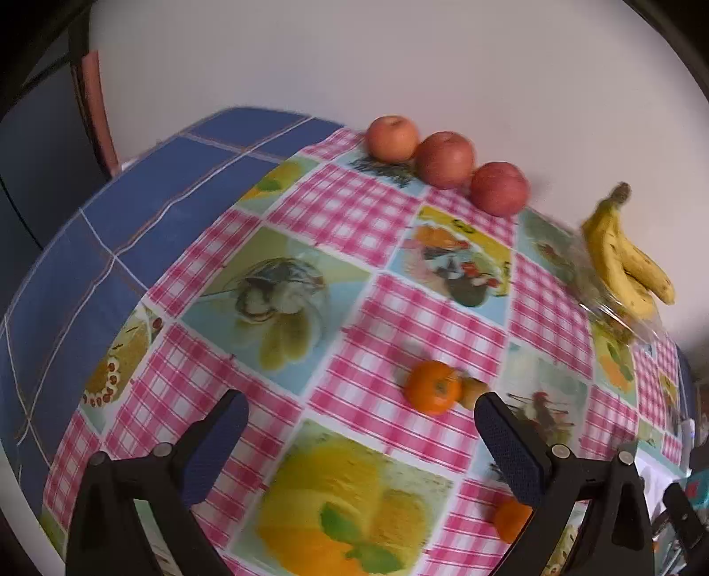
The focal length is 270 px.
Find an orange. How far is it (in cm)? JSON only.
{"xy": [432, 388], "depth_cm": 15.9}
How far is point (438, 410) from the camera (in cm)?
16.0
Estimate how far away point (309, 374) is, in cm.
18.1
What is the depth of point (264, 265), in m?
0.218
